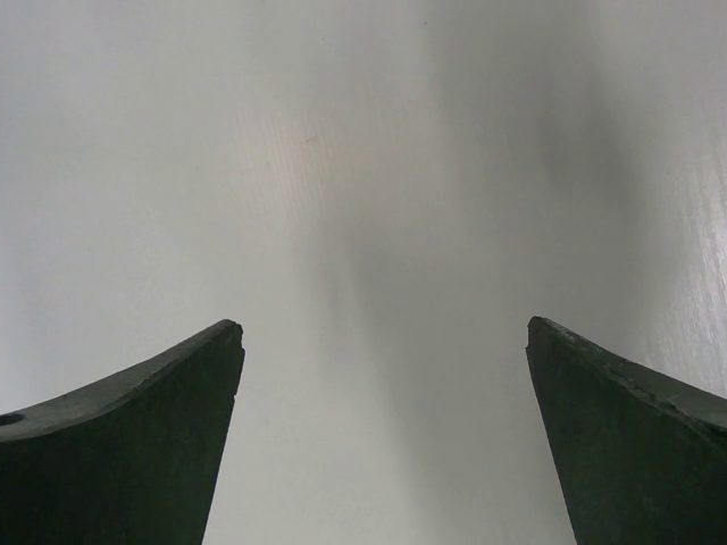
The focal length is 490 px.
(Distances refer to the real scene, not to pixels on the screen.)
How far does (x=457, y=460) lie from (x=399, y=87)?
0.552 feet

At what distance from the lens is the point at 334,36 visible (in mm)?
227

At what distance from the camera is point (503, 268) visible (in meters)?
0.198

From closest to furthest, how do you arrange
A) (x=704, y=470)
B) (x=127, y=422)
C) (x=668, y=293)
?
(x=704, y=470)
(x=127, y=422)
(x=668, y=293)

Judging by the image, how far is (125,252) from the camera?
0.323 meters

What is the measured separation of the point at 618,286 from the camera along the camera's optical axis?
0.177 m

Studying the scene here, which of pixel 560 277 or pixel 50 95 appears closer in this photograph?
pixel 560 277

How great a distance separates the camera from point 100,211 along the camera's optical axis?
1.089ft

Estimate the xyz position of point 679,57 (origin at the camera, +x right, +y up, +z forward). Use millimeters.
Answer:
(107, 73, 159)

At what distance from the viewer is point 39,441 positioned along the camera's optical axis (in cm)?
6.5

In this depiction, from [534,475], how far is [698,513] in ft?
0.478

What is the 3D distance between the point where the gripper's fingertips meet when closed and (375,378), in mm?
93

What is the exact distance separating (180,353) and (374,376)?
135 mm

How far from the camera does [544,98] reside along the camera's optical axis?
0.600ft

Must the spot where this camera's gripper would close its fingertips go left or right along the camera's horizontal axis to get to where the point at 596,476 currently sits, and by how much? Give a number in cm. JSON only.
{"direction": "right", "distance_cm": 4.3}

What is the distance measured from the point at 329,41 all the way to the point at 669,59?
14.2 cm

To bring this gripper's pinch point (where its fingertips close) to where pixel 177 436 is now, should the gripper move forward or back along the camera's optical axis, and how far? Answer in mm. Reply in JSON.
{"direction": "back", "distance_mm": 44}

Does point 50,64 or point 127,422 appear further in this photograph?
point 50,64

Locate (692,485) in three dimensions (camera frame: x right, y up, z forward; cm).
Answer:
(4.8, -3.1, 6.8)

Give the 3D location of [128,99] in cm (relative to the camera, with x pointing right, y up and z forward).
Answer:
(-14.3, 10.6, 30.5)

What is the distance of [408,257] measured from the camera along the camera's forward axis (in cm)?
22.0

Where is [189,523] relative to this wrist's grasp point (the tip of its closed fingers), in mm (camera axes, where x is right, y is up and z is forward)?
(-46, -39, -38)

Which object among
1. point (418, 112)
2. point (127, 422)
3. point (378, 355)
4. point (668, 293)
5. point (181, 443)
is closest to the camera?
point (127, 422)

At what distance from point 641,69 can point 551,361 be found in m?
0.113

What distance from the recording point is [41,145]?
0.359 m

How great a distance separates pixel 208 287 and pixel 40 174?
0.182m

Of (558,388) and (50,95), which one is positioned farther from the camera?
(50,95)
